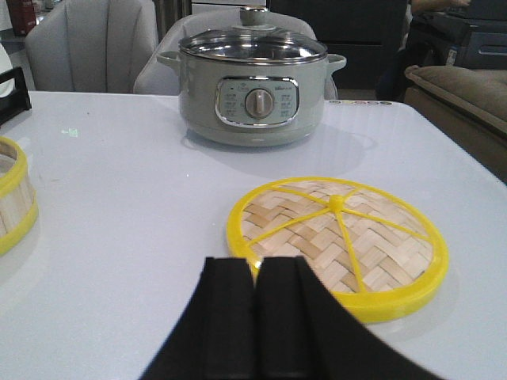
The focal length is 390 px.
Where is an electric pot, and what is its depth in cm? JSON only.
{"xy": [252, 77], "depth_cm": 54.3}
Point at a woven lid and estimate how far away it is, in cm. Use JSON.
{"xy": [372, 248], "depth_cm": 35.8}
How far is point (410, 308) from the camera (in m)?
0.326
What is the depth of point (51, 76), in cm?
144.3
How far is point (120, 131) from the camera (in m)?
0.671
